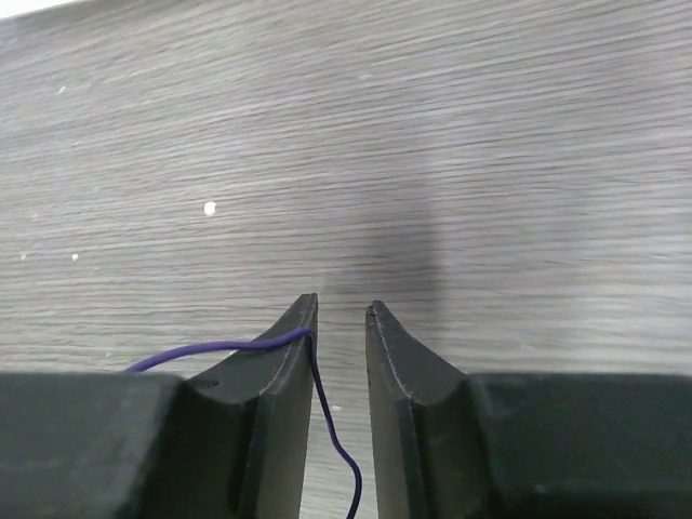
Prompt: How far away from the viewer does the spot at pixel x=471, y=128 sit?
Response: approximately 0.142 metres

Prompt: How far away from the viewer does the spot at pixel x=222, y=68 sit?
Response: approximately 0.168 metres

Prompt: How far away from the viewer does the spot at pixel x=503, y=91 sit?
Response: approximately 0.138 metres

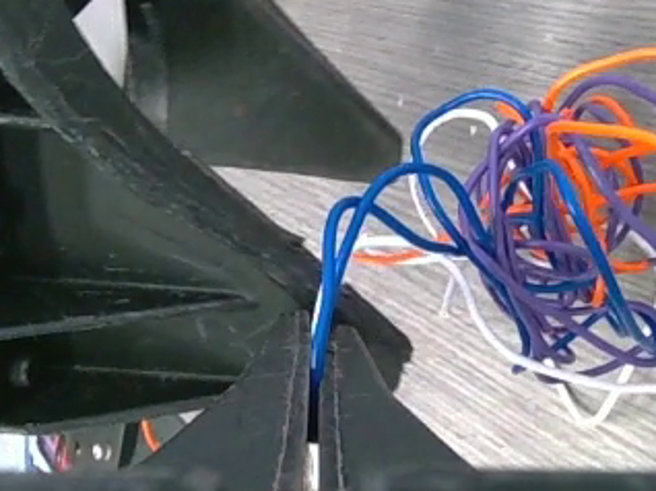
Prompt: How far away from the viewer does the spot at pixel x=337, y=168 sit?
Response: approximately 0.235 metres

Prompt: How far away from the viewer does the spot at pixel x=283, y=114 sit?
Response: approximately 0.226 metres

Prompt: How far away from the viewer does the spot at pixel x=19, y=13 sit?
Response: approximately 0.111 metres

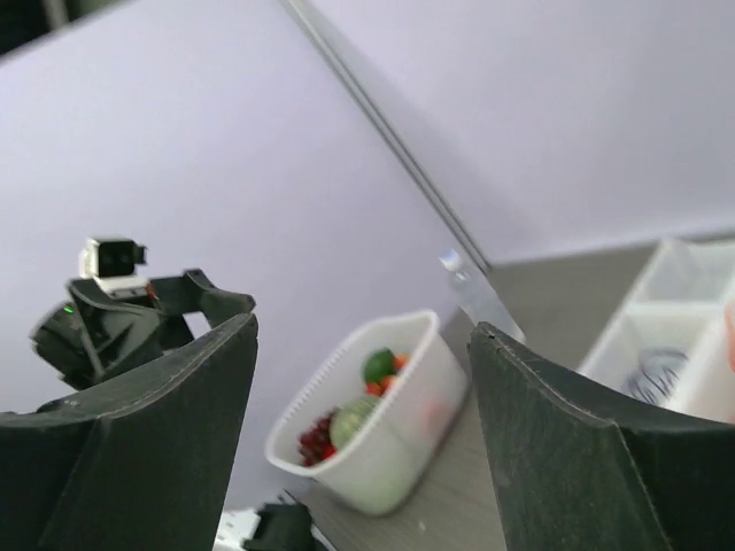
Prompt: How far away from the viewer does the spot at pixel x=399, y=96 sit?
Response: approximately 1.005 metres

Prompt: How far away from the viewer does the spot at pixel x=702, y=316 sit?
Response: approximately 0.487 metres

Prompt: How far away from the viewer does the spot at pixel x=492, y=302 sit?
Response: approximately 0.775 metres

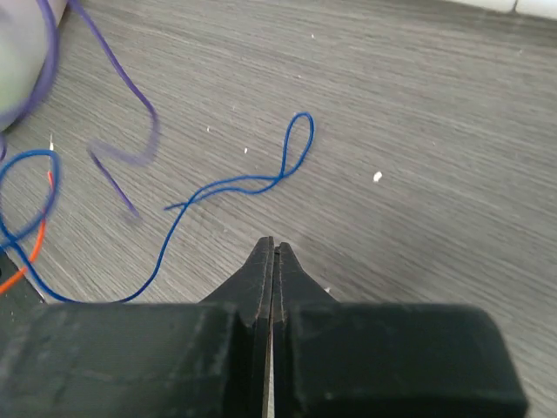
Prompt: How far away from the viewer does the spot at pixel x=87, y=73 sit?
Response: approximately 0.289 metres

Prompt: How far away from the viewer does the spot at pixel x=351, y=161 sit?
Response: approximately 0.177 metres

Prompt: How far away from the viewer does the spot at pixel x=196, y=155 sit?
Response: approximately 0.221 metres

